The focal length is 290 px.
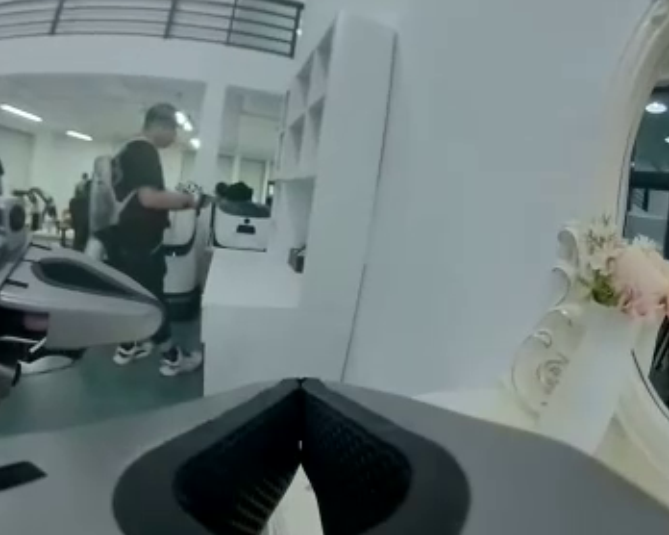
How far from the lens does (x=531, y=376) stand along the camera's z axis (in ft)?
1.477

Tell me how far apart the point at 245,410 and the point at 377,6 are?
1.514 metres

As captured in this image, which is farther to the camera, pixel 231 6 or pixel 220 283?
pixel 231 6

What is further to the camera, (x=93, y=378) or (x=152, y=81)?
(x=152, y=81)

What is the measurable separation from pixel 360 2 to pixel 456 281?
4.809 ft

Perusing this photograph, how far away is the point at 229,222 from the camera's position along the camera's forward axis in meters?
2.209

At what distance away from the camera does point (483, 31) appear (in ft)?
1.786

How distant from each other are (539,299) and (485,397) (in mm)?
202

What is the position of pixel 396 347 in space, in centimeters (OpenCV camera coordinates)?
(19.2, 24.4, 88.1)

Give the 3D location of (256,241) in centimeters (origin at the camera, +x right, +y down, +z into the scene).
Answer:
(-59.7, -19.5, 216.3)

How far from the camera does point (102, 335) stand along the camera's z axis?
0.467 feet

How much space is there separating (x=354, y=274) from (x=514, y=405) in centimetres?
68.9

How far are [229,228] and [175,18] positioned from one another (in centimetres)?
242.9

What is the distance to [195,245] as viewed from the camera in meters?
2.177

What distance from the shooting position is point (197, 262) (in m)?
2.225

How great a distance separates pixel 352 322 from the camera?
1125 millimetres

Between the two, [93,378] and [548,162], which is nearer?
[548,162]

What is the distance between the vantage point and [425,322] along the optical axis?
77.5 cm

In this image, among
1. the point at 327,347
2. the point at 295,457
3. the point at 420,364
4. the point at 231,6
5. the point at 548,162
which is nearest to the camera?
the point at 295,457

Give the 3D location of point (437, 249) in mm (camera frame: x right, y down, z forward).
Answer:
(268, -45, 743)

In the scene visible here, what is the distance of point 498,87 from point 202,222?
2374 millimetres

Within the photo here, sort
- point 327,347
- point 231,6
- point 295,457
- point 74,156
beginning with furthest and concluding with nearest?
point 74,156
point 231,6
point 327,347
point 295,457

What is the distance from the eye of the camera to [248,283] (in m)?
1.232
